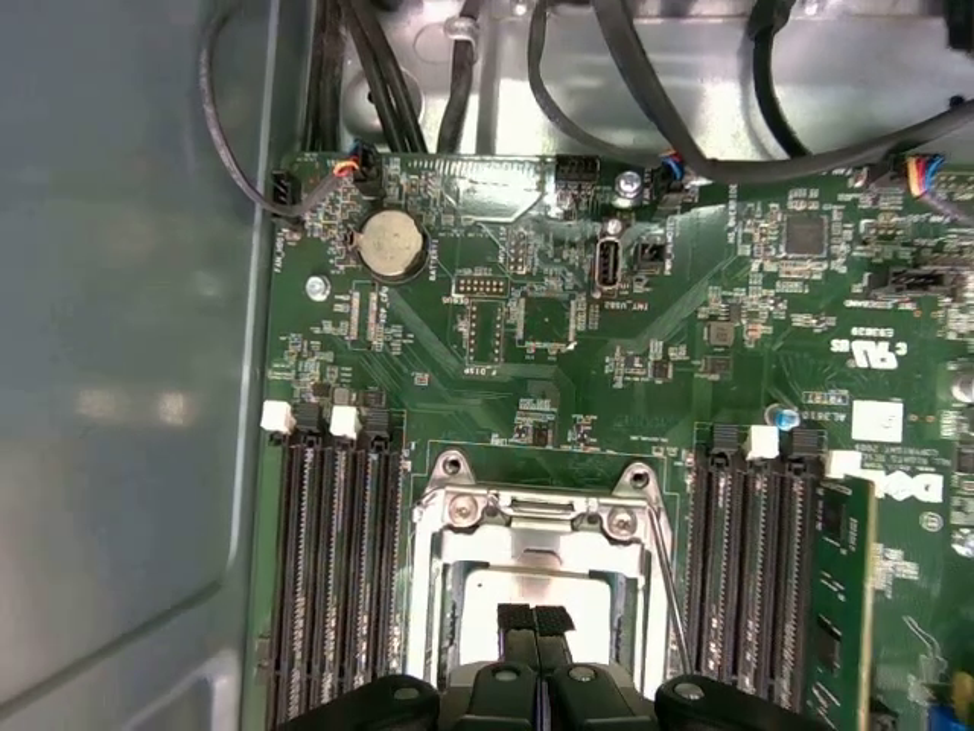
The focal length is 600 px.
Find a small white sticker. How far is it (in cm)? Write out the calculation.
Position in the image: (878, 419)
Opposite edges: (851, 421), (903, 421)
Size in pixels = 903 - 851 = 52 px
Actual size ≈ 1.4 cm
Distance from the camera = focal length · actual size / size in pixels = 600 · 1.4 / 52 = 16.2 cm
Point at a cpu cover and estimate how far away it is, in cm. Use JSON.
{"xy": [525, 530], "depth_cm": 17.4}
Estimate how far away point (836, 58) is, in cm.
18.9
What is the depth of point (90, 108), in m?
0.12
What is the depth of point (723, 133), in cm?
19.2
